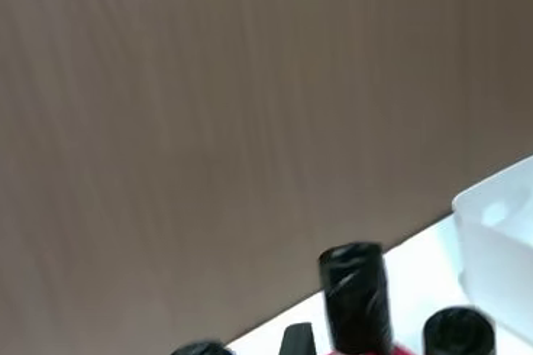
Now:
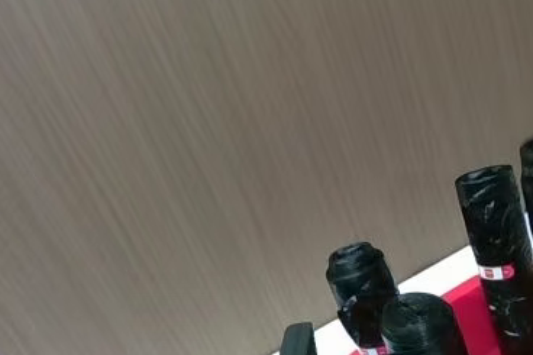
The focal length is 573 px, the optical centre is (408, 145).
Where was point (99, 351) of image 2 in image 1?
out of view
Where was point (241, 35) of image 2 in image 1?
[59, 52]
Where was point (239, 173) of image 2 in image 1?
[37, 223]
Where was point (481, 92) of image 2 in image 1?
[336, 139]
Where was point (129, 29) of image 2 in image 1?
out of view
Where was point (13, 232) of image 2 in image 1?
out of view
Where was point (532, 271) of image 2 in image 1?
out of view
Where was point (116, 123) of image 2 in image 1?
out of view
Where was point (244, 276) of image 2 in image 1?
[28, 350]
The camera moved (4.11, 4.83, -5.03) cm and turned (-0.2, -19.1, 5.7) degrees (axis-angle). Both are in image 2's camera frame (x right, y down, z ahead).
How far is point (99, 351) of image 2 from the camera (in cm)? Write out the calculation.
Same point in image 1: out of view, so can't triangulate
Estimated depth ~ 49.2 cm
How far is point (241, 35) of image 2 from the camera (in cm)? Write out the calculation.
Same point in image 1: (59, 52)
Lens distortion: small
Without the rotation = (59, 52) rotated by (0.2, 19.1, -5.7) degrees = (277, 84)
Parallax in y = 84 - 35 = 49 px
Pixels from centre = 84 - 145 = -61 px
Depth = (focal length * move down - pixels from centre * move ahead) / parallax = (573 * 4.83 - (-61) * (-5.03)) / 49 = (2767.59 - 306.83) / 49 = 2460.76 / 49 = 50.2 cm
